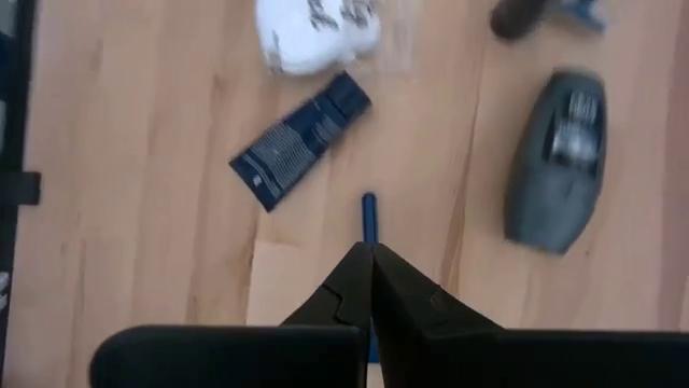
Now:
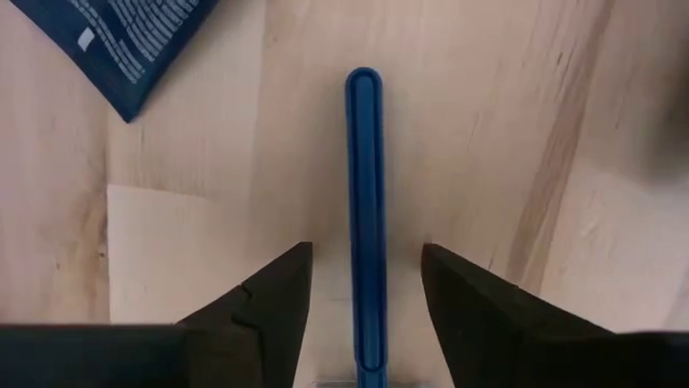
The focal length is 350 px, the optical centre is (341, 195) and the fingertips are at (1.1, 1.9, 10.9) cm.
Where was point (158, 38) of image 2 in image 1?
[287, 179]
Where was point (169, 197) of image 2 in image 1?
[282, 246]
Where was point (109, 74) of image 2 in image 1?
[264, 194]
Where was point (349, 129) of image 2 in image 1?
[363, 217]
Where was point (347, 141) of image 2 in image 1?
[361, 223]
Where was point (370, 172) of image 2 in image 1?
[372, 235]
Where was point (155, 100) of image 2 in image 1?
[281, 204]
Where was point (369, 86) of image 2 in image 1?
[370, 199]
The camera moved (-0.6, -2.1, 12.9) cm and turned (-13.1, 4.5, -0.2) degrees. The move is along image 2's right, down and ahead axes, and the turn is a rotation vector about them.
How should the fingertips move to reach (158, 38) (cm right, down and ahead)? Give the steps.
In image 1: (287, 179)
Lens distortion: small
With the camera's turn undone = (287, 179) rotated by (13.1, -4.5, 0.2) degrees = (256, 95)
Parallax in x = 256 - 158 = 98 px
Pixels from centre = 256 - 341 = -85 px
Depth = (focal length · move right - pixels from centre · move ahead) / parallax = (350 · (-0.6) - (-85) · 12.9) / 98 = (-210 - (-1096.5)) / 98 = 886.5 / 98 = 9.0 cm
Right of the camera = (x - centre x) · depth / focal length = (158 - 341) · 9.0 / 350 = -4.7 cm
Down from the camera = (y - centre y) · depth / focal length = (38 - 195) · 9.0 / 350 = -4.0 cm
Offset = (right, down, depth) - fingertips = (-4.7, -4.0, 9.0) - (1.1, 1.9, 10.9) = (-5.8, -5.9, -1.9) cm
Is that point where the fingertips would close? no
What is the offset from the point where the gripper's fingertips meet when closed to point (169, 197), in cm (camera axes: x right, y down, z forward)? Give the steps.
In image 1: (282, 246)
Lens distortion: small
With the camera's turn undone = (282, 246) rotated by (13.1, -4.5, 0.2) degrees = (254, 165)
Parallax in x = 254 - 169 = 85 px
Pixels from centre = 254 - 341 = -87 px
Depth = (focal length · move right - pixels from centre · move ahead) / parallax = (350 · (-0.6) - (-87) · 12.9) / 85 = (-210 - (-1122.3)) / 85 = 912.3 / 85 = 10.7 cm
Right of the camera = (x - centre x) · depth / focal length = (169 - 341) · 10.7 / 350 = -5.3 cm
Down from the camera = (y - centre y) · depth / focal length = (197 - 195) · 10.7 / 350 = 0.1 cm
Offset = (right, down, depth) - fingertips = (-5.3, 0.1, 10.7) - (1.1, 1.9, 10.9) = (-6.4, -1.8, -0.2) cm
Is that point where the fingertips would close? no
